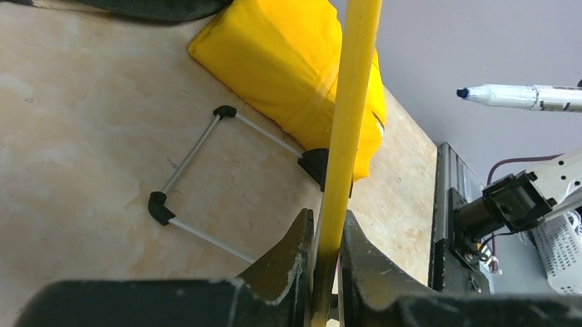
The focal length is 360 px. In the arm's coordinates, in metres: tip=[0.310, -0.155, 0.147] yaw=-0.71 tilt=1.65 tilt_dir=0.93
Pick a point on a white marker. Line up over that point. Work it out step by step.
White marker: at (535, 97)
Where the gripper would land: (186, 326)
Error right in the picture ≈ 0.035 m
Error up in the picture ≈ 0.022 m
Picture right, in the arm's axes = (cos(yaw), sin(yaw)) = (cos(-0.71), sin(-0.71)) = (0.758, -0.652)
Picture up, in the arm's axes = (-sin(yaw), cos(yaw)) = (0.652, 0.758)
Move = error right × picture right + error up × picture up = 0.035 × (0.758, -0.652) + 0.022 × (0.652, 0.758) = (0.041, -0.006) m
New position = tip + move = (0.310, -0.155) + (0.041, -0.006) = (0.351, -0.161) m
Distance to move = √(0.041² + (-0.006)²) = 0.041 m
Already lined up (within 0.02 m)? 0.041 ≥ 0.02, so no
